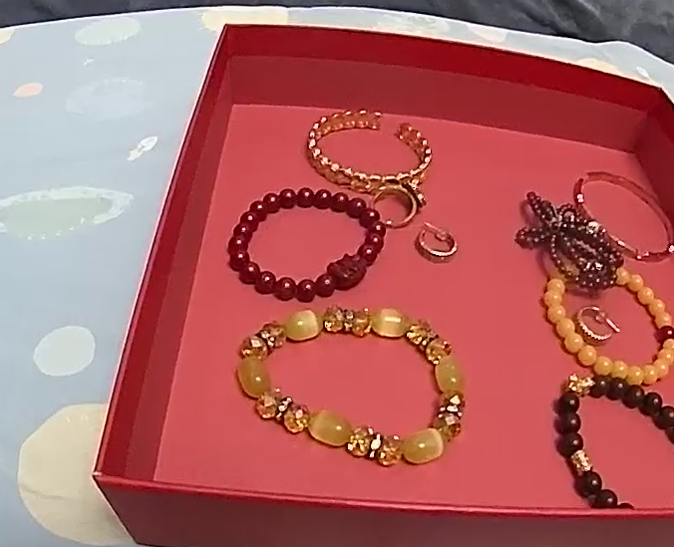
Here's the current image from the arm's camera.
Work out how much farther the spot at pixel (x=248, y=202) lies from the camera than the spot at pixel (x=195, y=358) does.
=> 0.058 m behind.
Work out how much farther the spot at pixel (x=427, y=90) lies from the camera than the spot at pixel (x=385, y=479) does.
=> 0.131 m behind.
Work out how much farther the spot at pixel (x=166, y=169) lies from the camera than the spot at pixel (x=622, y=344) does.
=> 0.047 m behind.
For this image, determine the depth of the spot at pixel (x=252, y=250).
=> Roughly 0.247 m.
